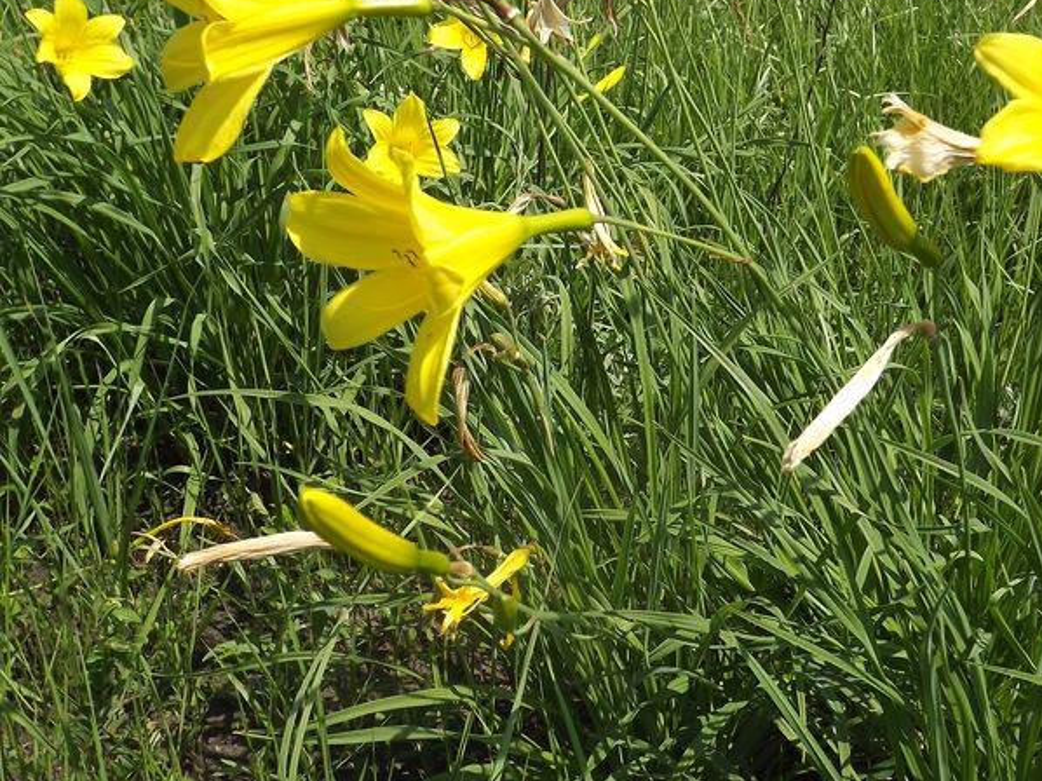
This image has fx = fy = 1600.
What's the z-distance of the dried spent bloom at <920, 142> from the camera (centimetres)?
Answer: 56.8 centimetres
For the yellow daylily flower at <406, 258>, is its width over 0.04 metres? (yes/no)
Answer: yes
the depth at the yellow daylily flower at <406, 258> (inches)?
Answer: 23.2 inches
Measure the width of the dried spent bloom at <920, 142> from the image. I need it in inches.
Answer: 0.8 inches
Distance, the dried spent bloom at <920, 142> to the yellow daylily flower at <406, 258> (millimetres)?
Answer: 191 millimetres
